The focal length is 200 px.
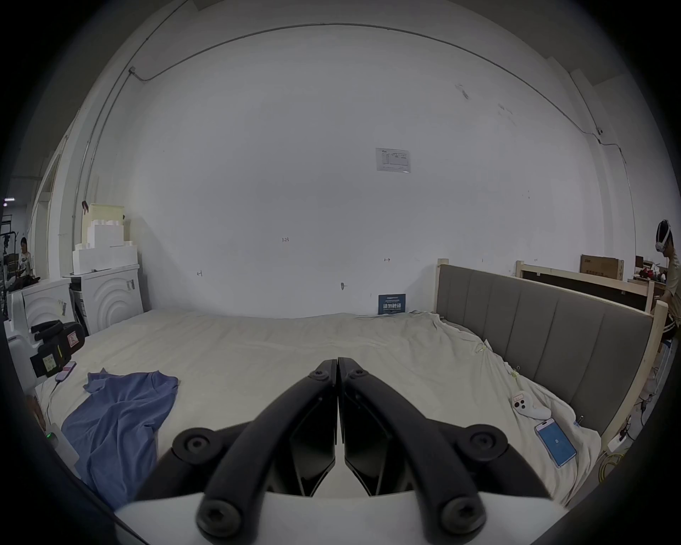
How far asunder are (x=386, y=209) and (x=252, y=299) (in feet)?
3.291

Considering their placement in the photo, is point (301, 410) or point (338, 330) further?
point (338, 330)

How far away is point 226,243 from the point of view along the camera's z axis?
114.6cm

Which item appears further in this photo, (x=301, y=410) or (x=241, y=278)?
(x=241, y=278)

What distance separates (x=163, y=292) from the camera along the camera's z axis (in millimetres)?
1163

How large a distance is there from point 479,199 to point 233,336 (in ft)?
5.730

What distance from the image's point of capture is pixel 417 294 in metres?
1.230

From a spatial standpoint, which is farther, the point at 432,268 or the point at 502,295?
the point at 432,268

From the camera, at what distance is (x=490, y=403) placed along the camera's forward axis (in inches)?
14.15

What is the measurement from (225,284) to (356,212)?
94.8 cm

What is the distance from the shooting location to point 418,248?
1196 mm

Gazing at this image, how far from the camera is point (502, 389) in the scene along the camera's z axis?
15.25 inches

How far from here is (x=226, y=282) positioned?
117.5cm

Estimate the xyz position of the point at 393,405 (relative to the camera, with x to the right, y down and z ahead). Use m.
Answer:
(0.019, 0.048, 0.062)

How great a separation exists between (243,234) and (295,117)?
2.801 feet

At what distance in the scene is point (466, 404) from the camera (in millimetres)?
385

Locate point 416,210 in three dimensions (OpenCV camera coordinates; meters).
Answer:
(0.476, -0.388, 1.166)

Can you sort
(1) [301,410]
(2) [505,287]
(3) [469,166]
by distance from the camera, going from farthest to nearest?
(3) [469,166] → (2) [505,287] → (1) [301,410]

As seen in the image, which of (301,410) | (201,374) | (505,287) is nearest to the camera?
(301,410)

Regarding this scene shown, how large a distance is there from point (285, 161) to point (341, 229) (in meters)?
0.560

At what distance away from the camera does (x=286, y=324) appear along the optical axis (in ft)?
3.401

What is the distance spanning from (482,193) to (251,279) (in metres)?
1.709

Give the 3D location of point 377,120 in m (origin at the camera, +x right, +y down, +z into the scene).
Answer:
(0.241, -1.012, 1.075)
